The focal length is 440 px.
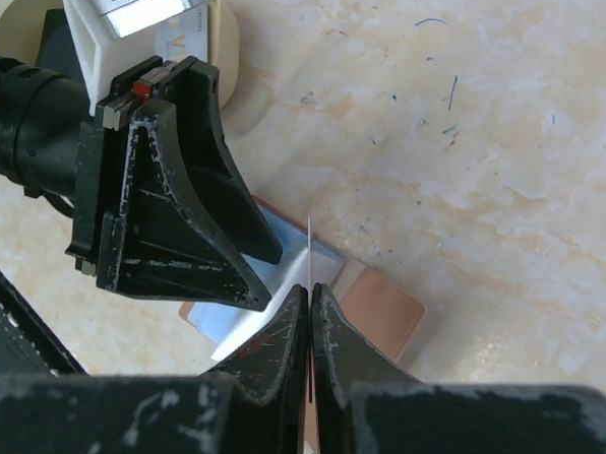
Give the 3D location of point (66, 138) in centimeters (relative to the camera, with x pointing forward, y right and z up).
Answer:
(20.3, -10.6, 4.0)

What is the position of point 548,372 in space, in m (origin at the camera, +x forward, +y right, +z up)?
(0.260, 0.151, -0.089)

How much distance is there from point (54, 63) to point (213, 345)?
25.5cm

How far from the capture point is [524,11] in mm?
288

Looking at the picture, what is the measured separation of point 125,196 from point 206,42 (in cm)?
18.9

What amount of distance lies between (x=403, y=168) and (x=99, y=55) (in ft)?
0.640

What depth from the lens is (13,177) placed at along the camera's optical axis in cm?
21.4

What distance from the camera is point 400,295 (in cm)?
25.6

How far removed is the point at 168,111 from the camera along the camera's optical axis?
0.181 metres

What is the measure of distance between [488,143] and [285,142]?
140 mm

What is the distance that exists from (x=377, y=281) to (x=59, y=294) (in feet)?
0.838

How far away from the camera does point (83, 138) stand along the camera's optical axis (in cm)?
18.7

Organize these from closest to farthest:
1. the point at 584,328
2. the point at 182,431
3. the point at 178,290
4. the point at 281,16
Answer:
1. the point at 182,431
2. the point at 178,290
3. the point at 584,328
4. the point at 281,16

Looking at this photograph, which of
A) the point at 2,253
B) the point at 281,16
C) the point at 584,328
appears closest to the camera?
the point at 584,328

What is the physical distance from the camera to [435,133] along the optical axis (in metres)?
0.294

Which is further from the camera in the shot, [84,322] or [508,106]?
[84,322]

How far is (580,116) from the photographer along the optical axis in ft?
0.890

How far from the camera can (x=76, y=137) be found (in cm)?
20.3

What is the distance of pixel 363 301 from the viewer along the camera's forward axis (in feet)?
0.881

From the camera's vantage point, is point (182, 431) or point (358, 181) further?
point (358, 181)

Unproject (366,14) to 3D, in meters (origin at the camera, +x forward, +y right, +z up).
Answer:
(0.316, 0.046, 0.153)

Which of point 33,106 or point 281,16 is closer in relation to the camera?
point 33,106

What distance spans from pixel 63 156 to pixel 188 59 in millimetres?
80
